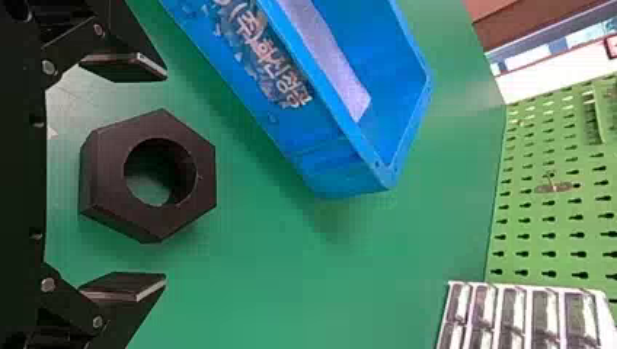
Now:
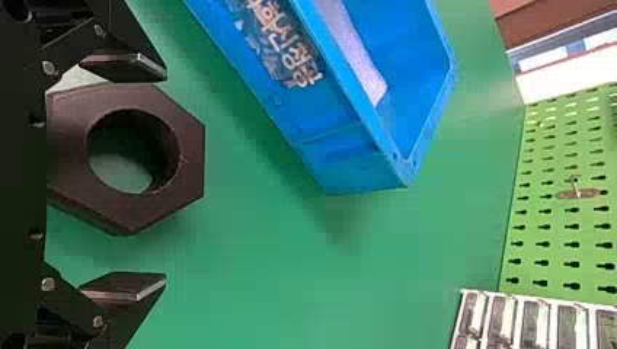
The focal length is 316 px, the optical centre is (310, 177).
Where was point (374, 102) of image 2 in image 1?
[357, 116]
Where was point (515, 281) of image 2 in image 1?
[499, 272]
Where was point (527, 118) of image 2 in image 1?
[508, 117]
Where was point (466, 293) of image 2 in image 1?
[452, 284]
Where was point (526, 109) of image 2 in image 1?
[506, 109]
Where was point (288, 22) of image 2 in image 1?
[281, 55]
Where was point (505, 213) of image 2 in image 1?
[489, 208]
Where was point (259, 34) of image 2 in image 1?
[256, 64]
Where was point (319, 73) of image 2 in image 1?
[309, 96]
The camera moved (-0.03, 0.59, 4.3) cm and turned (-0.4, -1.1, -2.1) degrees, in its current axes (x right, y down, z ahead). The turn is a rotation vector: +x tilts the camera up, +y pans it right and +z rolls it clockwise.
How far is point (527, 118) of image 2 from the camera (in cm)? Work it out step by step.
Same point in image 1: (508, 117)
Lens distortion: small
Corrected for the turn = (508, 117) rotated by (0.4, 1.1, 2.1) degrees = (519, 121)
Disparity in x = 519 - 527 = -8 px, too small to triangulate
Depth ≈ 104.6 cm
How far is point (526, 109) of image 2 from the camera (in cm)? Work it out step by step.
Same point in image 1: (506, 109)
Lens distortion: small
Corrected for the turn = (506, 109) rotated by (0.4, 1.1, 2.1) degrees = (517, 113)
Disparity in x = 517 - 526 = -9 px, too small to triangulate
Depth ≈ 108.5 cm
